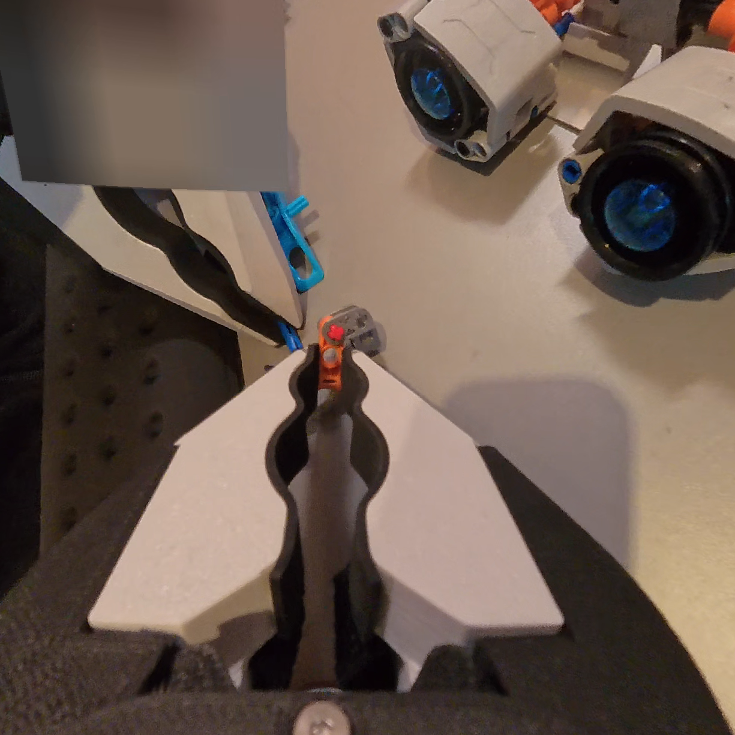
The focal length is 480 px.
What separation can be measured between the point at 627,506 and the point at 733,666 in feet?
0.12

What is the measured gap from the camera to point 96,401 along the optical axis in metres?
0.18

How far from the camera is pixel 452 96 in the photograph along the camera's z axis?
0.480 ft

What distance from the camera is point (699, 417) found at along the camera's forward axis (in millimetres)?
122

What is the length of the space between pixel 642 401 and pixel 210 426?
10.5cm

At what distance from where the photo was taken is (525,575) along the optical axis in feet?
0.23

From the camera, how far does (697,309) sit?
0.13 m

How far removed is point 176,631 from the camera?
5.8cm

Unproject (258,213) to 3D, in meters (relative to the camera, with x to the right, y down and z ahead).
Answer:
(-0.035, -0.047, 0.152)

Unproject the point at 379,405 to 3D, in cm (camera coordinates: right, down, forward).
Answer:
(0.2, 0.9, 10.6)

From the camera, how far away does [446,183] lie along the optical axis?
0.17 metres

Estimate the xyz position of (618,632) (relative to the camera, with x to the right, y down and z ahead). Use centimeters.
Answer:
(3.2, 3.5, 6.4)

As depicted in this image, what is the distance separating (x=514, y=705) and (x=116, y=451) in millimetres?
164

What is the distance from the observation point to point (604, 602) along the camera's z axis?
0.07 m

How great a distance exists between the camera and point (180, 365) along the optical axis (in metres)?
0.17
